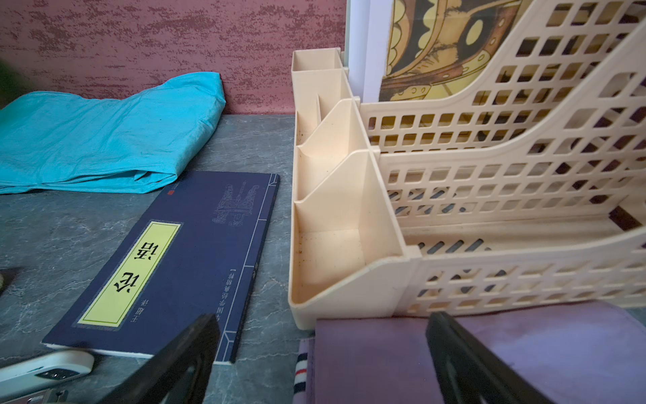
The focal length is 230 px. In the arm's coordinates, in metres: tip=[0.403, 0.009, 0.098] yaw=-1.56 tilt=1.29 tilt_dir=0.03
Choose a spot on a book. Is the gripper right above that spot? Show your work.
Book: pixel (180, 270)
Spot straight below the gripper: (324, 368)
Offset right in the image ≈ -0.131 m
Offset up in the image ≈ 0.073 m
Image right, in the arm's axes = (cos(yaw), sin(yaw)) = (cos(-1.56), sin(-1.56)) = (0.011, -1.000)
Image up, in the arm's axes = (-sin(yaw), cos(yaw)) = (1.000, 0.011)
Move = offset right × image right + offset up × image up = -0.131 × (0.011, -1.000) + 0.073 × (1.000, 0.011) = (0.072, 0.132) m
Goal = tip + move = (0.403, 0.009) + (0.072, 0.132) = (0.475, 0.141) m
Length of the move = √(0.072² + 0.132²) = 0.150 m
Lined up (within 0.02 m)? 0.150 ≥ 0.02, so no
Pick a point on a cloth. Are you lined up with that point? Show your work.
Cloth: pixel (75, 143)
Spot straight below the gripper: (324, 368)
Offset right in the image ≈ -0.355 m
Offset up in the image ≈ 0.248 m
Image right, in the arm's axes = (cos(yaw), sin(yaw)) = (cos(-1.56), sin(-1.56)) = (0.011, -1.000)
Image up, in the arm's axes = (-sin(yaw), cos(yaw)) = (1.000, 0.011)
Move = offset right × image right + offset up × image up = -0.355 × (0.011, -1.000) + 0.248 × (1.000, 0.011) = (0.244, 0.358) m
Goal = tip + move = (0.403, 0.009) + (0.244, 0.358) = (0.647, 0.367) m
Length of the move = √(0.244² + 0.358²) = 0.433 m
Lined up (within 0.02 m)? 0.433 ≥ 0.02, so no
